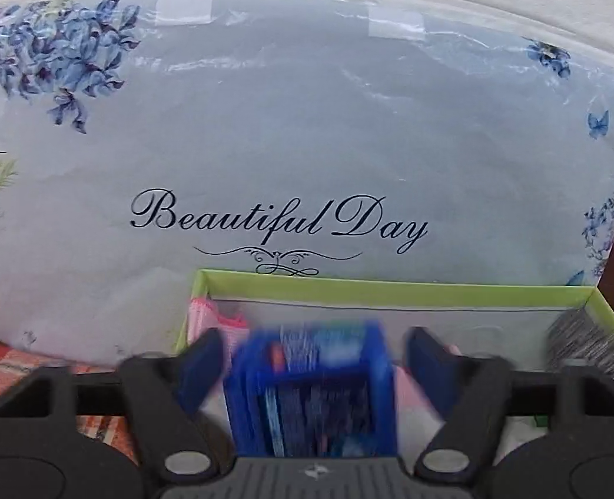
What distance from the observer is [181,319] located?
11.25 inches

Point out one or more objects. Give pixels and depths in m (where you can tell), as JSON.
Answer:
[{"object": "green-rimmed open box", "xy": [380, 288], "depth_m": 0.266}, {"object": "blurred blue packet", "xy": [312, 390]}, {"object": "pillow", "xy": [262, 137], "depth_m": 0.222}]

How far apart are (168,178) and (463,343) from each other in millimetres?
222

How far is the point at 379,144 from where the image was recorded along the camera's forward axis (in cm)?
22.5

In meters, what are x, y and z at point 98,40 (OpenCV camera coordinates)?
(-0.110, -0.108, 0.191)

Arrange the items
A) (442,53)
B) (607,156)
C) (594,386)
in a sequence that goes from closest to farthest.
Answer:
(594,386), (442,53), (607,156)

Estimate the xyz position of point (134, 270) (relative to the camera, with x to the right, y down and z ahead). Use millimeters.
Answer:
(-110, 14, 263)

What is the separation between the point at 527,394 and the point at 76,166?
243mm

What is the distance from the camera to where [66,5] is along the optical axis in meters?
0.18

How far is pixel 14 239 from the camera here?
0.25 metres

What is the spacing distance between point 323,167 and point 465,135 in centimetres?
8.1

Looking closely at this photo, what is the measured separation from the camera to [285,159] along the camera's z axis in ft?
0.75

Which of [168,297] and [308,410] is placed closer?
[308,410]

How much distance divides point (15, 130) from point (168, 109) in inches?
4.00

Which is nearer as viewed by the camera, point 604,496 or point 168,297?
point 604,496

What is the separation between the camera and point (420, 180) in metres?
0.24

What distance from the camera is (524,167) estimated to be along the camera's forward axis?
23.3 centimetres

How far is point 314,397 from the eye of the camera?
0.13 meters
